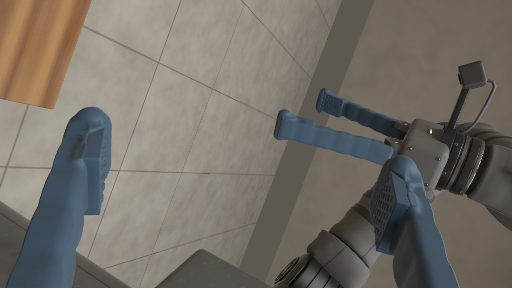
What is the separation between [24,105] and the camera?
4.468 ft

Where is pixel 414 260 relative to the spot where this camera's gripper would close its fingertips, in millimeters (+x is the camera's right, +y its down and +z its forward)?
(55, 30, -56)

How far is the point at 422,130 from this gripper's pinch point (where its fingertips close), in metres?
0.293

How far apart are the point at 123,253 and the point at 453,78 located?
16.072 feet

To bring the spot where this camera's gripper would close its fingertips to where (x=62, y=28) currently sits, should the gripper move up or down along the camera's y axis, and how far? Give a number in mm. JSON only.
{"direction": "up", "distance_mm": 154}

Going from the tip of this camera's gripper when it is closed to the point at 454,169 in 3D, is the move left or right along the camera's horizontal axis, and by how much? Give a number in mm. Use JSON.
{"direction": "right", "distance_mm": 205}

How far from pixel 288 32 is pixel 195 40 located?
1.342m

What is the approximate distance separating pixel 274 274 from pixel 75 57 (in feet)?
16.767

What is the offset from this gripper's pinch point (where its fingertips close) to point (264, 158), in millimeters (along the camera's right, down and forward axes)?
(92, 142, 3668)

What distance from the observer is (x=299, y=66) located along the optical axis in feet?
12.443

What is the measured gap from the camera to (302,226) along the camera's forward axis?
5.777m

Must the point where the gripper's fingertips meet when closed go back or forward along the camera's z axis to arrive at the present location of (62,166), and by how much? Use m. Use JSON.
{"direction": "back", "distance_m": 0.050}

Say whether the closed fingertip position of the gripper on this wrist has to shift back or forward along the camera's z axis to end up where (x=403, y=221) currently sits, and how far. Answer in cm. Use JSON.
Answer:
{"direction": "back", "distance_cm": 3.4}

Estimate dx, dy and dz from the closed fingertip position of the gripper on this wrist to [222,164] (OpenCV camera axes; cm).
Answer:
(-26.8, 15.8, 283.6)

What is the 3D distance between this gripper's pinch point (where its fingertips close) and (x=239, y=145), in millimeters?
3001

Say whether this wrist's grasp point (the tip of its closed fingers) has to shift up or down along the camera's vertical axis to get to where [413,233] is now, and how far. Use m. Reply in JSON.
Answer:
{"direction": "down", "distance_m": 0.023}

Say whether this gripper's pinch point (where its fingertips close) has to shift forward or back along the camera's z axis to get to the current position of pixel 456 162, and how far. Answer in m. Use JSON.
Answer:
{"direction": "forward", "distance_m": 0.196}

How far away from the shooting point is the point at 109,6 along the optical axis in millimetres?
1533

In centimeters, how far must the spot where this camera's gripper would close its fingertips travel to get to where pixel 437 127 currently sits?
32.5

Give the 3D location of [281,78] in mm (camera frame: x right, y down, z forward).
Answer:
(239, -614, 3477)
